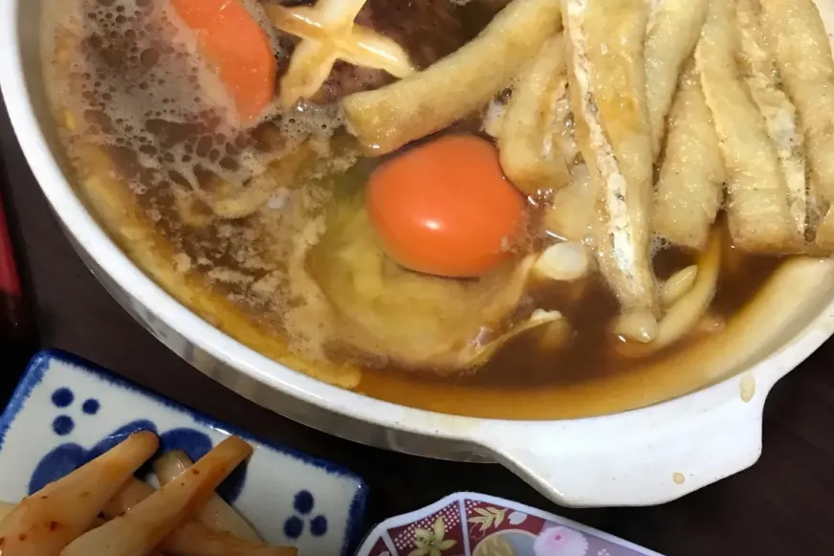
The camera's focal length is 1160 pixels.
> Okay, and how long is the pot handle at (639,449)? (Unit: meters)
Somewhere around 0.060m.
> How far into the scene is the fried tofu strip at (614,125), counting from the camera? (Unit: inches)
Approximately 11.2in.
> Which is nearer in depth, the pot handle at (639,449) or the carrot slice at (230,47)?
The pot handle sits closer.
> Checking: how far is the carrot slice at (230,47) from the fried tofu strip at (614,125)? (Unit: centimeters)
I get 10.6cm.
